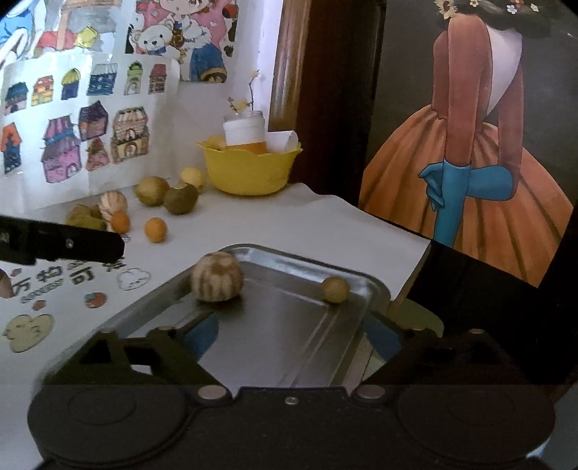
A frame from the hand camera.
Tallying items from right to left across the image, does the striped melon-like fruit at (217, 275) get tallied before the small yellow-green fruit at (335, 289)?
(1) no
(2) yes
Answer:
1
For someone standing opposite the camera and facing it, is the small yellow-green fruit at (335, 289) to their right or left of the striped melon-like fruit at (217, 275)?
(1) right
(2) left
Answer:
2
